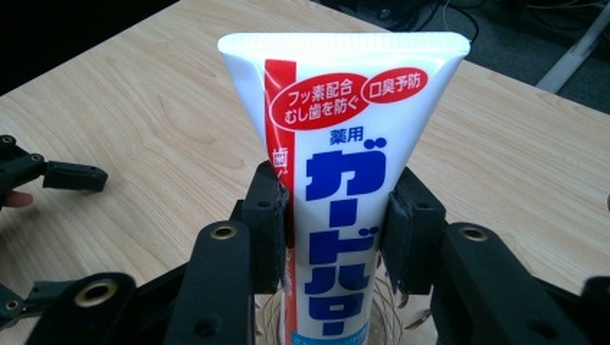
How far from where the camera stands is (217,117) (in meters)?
0.303

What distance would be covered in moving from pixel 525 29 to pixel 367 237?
170.7 cm

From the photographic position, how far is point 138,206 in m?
0.253

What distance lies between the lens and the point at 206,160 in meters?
0.273

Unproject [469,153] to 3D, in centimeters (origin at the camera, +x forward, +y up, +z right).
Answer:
(25.6, 1.6, 13.6)

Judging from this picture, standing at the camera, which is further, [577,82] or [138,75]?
[577,82]

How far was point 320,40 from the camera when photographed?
0.235 feet

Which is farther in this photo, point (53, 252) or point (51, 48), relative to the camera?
point (51, 48)

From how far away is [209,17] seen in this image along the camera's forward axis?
40.5 cm

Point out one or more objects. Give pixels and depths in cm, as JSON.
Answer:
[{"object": "toothpaste tube", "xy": [338, 144], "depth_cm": 7.7}]

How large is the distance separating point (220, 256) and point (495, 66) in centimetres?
148.2

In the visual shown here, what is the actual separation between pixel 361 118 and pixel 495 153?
22.9 cm

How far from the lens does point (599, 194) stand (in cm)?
22.6

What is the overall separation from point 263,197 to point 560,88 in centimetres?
144.0

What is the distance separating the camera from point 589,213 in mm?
219

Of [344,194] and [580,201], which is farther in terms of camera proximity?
[580,201]

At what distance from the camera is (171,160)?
277 mm

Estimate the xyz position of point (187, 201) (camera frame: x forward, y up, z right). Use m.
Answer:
(0.251, -0.024, -0.094)
